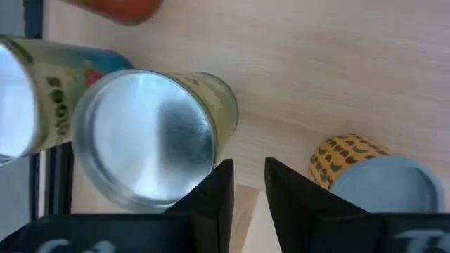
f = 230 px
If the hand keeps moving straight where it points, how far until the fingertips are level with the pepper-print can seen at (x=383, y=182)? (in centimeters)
about 2.2 centimeters
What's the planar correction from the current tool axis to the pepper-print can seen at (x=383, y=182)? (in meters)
right 0.085 meters; down 0.022 meters
